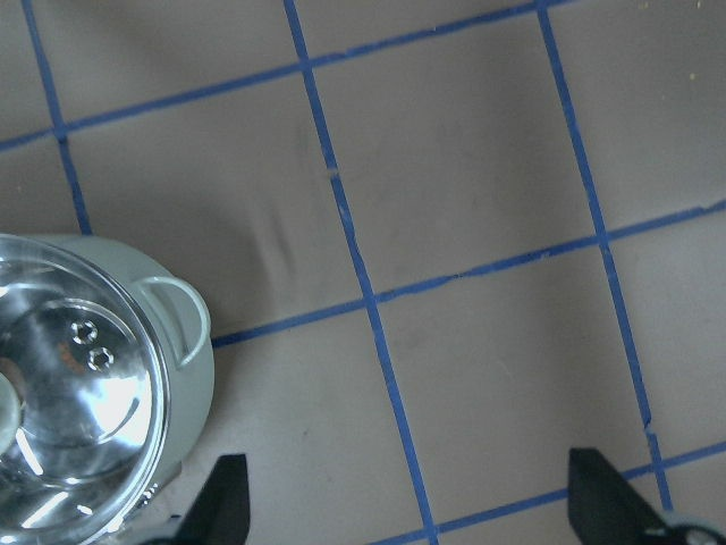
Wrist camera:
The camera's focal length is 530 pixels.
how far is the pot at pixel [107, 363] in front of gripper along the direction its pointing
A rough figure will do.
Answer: 30 centimetres.
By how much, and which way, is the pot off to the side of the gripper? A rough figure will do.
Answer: 24 centimetres left.
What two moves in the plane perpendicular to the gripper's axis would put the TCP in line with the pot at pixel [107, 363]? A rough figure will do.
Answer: 24 centimetres left, 6 centimetres down.
